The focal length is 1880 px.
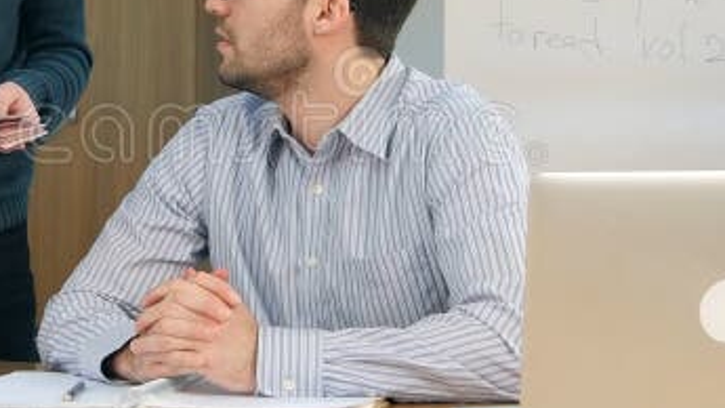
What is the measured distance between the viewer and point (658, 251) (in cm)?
171

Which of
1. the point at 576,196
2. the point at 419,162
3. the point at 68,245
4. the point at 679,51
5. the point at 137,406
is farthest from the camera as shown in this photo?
the point at 68,245

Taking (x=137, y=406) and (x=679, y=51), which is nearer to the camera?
(x=137, y=406)

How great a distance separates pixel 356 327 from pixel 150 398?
0.47 m

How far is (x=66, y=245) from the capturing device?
5478 millimetres

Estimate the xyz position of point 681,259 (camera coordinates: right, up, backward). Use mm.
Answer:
(285, -49, -1715)

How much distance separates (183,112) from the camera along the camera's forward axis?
533 cm

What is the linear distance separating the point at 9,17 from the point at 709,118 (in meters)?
1.17

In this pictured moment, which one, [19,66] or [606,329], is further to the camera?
[19,66]

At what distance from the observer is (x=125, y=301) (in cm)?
244

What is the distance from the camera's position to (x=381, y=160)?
2.40m

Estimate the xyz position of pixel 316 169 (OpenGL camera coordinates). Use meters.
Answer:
(-0.06, 0.04, -2.44)

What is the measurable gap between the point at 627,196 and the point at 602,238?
0.14 feet

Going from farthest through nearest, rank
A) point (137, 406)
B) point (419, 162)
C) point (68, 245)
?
point (68, 245) > point (419, 162) > point (137, 406)

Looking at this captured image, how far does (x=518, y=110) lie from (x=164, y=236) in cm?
85

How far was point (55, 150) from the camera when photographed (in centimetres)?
550

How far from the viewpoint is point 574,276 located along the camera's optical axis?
1.70 metres

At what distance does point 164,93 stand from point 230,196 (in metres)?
2.90

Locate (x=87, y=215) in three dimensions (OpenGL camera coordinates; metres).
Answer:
(-0.80, -0.03, -5.46)

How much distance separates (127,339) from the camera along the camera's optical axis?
2.17 m

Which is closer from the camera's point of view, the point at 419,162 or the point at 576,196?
the point at 576,196

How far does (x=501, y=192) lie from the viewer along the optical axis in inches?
90.8

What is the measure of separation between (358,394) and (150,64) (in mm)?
3374
